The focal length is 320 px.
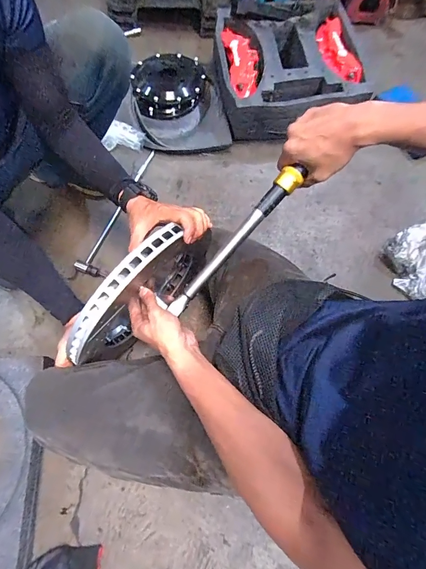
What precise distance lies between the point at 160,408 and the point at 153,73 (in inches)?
41.02

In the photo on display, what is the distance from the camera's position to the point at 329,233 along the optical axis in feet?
3.197

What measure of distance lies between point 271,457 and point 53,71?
71.8cm

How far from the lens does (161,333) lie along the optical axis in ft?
1.515

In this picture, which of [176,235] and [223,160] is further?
[223,160]

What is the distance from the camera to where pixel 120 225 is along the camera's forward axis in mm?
847

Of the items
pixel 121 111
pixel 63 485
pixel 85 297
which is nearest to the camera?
pixel 63 485

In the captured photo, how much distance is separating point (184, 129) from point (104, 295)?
0.779 meters

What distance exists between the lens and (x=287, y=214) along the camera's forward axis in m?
0.970

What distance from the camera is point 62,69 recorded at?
563mm

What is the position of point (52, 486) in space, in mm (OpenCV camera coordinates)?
(-350, 430, 670)

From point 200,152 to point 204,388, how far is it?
2.616 ft

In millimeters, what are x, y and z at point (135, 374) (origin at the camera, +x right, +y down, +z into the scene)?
(-129, 143, 511)

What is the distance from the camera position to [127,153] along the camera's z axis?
0.978 m

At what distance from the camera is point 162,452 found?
1.466 ft

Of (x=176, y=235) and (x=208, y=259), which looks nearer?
(x=176, y=235)

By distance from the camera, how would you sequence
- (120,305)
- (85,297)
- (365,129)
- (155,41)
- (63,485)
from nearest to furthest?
(365,129), (120,305), (63,485), (85,297), (155,41)

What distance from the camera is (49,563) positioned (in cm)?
62.4

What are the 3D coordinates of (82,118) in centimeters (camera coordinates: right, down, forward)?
(-27.6, -34.8, 62.5)

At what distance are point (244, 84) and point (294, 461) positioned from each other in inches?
38.22

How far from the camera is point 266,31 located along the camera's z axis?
1.001 metres

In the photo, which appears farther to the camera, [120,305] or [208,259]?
[208,259]

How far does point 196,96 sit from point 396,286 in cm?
84.5
